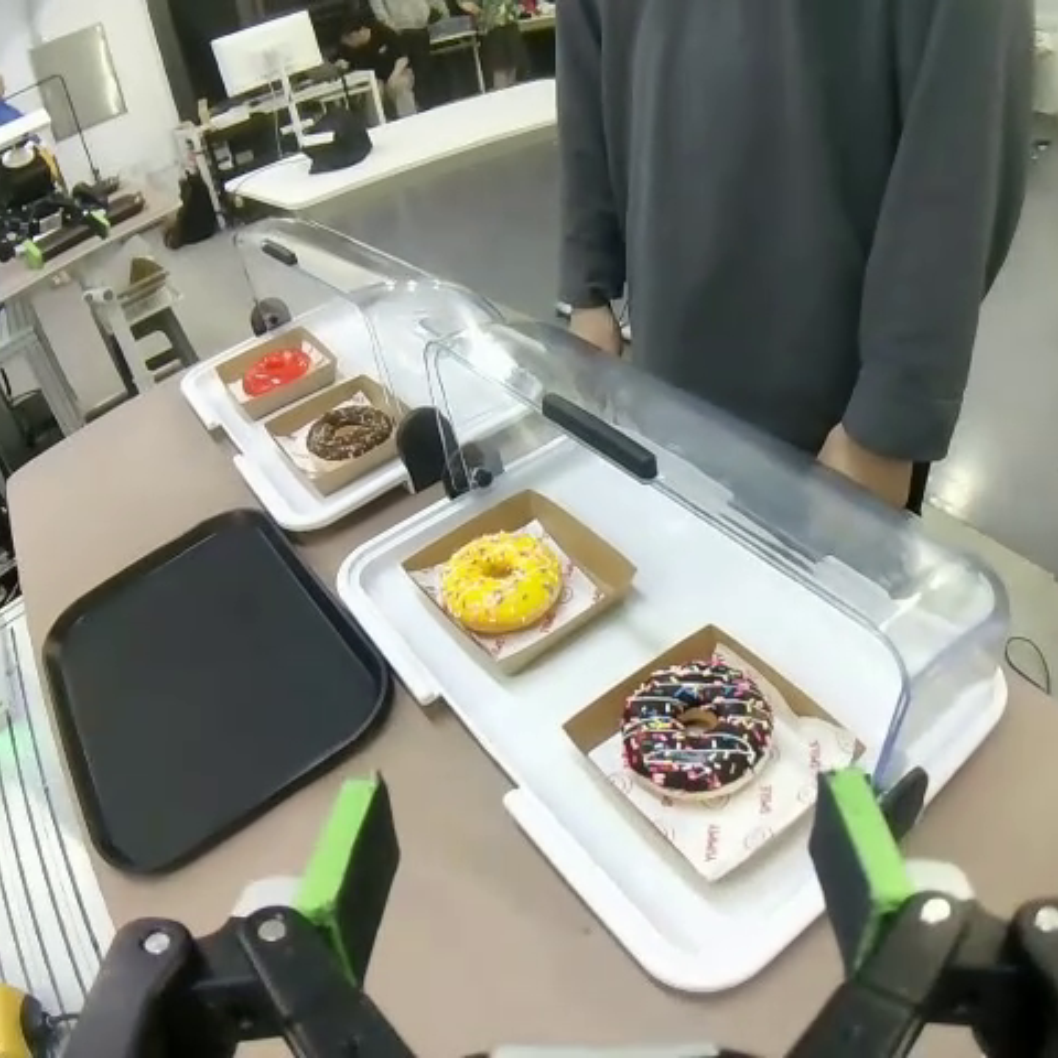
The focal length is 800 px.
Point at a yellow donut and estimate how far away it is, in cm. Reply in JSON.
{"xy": [505, 574], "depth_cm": 60.8}
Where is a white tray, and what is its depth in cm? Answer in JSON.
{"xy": [699, 935], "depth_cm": 39.8}
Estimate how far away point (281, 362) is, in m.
0.905
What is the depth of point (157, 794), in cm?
52.3
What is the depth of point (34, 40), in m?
4.009
